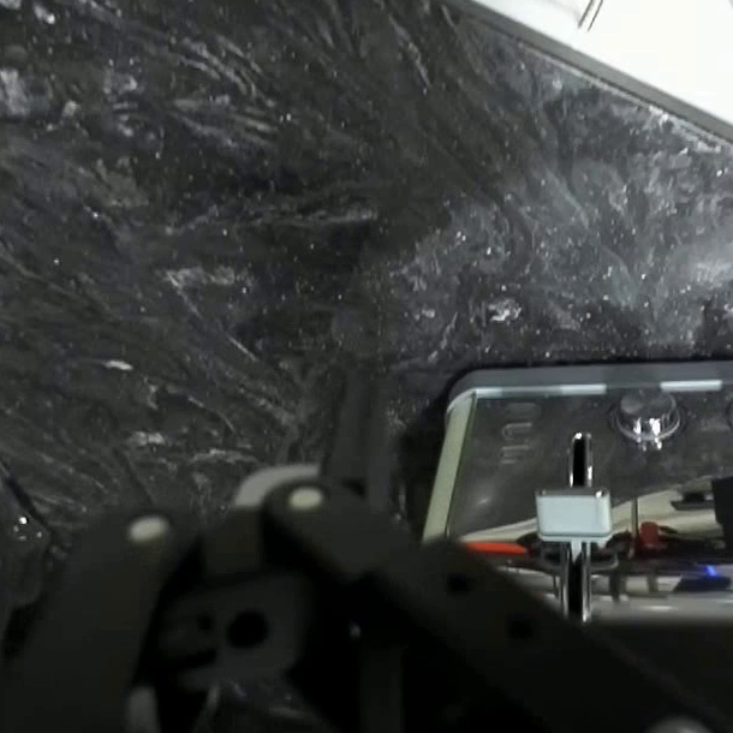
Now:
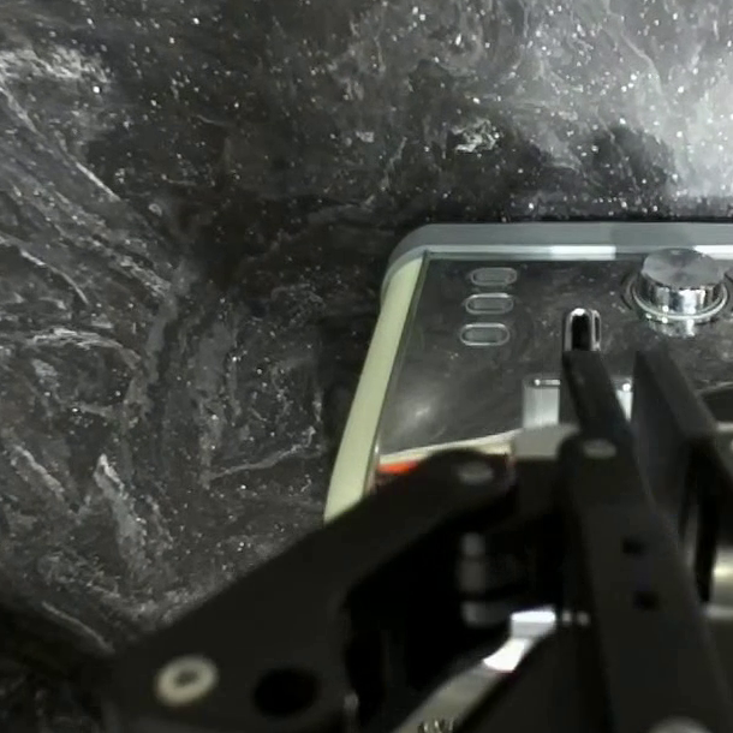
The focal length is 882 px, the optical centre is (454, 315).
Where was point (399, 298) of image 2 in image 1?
[458, 426]
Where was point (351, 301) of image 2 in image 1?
[423, 423]
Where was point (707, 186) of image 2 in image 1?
[670, 337]
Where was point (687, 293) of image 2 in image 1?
[652, 421]
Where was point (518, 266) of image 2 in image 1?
[538, 401]
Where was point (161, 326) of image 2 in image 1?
[287, 445]
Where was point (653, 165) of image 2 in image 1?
[630, 324]
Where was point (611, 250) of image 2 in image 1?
[602, 387]
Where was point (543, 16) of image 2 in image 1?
[545, 234]
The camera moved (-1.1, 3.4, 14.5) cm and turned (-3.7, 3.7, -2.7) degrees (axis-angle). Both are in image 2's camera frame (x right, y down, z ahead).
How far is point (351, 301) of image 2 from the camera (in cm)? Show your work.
Same point in image 1: (423, 423)
Lens distortion: small
Without the rotation = (423, 423) rotated by (3.7, -3.7, 2.7) degrees = (362, 363)
Disparity in y = 363 − 301 = 62 px
Pixels from centre = 363 − 315 = 48 px
Depth = (focal length × move down − pixels from centre × move ahead) / disparity = (882 × 3.4 − 48 × 14.5) / 62 = (2998.8 − 696) / 62 = 2302.8 / 62 = 37.1 cm
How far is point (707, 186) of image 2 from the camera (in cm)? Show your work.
Same point in image 1: (670, 337)
Lens distortion: small
Without the rotation = (670, 337) rotated by (3.7, -3.7, 2.7) degrees = (611, 289)
Disparity in y = 289 − 186 = 103 px
Pixels from centre = 289 − 315 = -26 px
Depth = (focal length × move down − pixels from centre × move ahead) / disparity = (882 × 3.4 − (-26) × 14.5) / 103 = (2998.8 − (-377)) / 103 = 3375.8 / 103 = 32.8 cm
